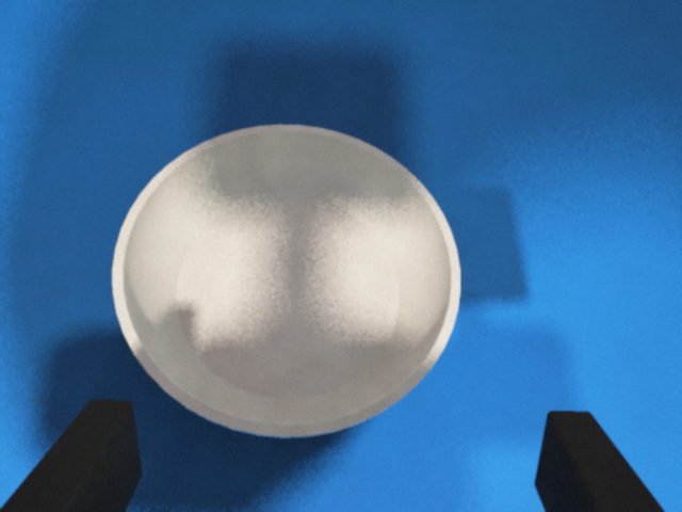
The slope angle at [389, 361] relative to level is 45°.
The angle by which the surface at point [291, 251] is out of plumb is 90°.
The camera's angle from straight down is 28°.
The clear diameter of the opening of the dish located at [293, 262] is 8.2 centimeters.
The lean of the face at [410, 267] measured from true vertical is 44°.
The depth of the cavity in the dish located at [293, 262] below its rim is 1.8 centimeters.
